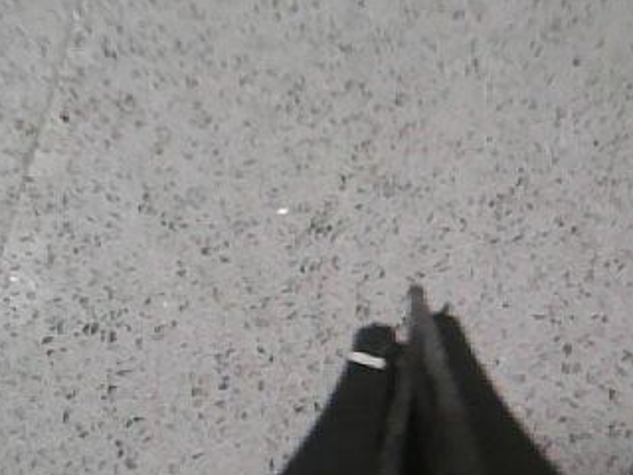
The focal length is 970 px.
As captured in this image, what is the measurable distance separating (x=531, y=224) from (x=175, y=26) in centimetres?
12.5

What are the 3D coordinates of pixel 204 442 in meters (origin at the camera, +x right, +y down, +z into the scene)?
(-0.026, 0.048, 0.243)

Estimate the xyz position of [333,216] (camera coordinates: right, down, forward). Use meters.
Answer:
(0.005, -0.006, 0.267)

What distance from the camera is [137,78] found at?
291 millimetres

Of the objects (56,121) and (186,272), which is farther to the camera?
(56,121)

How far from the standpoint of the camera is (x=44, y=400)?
250 millimetres

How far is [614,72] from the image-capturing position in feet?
0.921

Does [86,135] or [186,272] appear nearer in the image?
[186,272]

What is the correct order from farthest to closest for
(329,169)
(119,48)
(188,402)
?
(119,48) → (329,169) → (188,402)

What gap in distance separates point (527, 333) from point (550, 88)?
0.252ft

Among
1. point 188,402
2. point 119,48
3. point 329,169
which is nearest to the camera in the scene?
point 188,402

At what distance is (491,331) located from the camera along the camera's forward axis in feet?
0.817

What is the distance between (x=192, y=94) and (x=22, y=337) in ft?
0.268

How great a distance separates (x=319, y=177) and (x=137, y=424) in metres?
0.079

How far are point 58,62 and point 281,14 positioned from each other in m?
0.068

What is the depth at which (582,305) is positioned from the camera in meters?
0.250

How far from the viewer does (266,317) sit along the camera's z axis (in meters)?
0.255

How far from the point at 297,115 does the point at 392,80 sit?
30 millimetres

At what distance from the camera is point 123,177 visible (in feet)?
0.907

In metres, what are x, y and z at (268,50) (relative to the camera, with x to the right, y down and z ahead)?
(-0.015, -0.056, 0.292)

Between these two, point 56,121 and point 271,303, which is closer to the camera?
point 271,303

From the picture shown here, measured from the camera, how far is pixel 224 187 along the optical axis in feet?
0.895

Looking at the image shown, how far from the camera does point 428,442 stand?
91mm
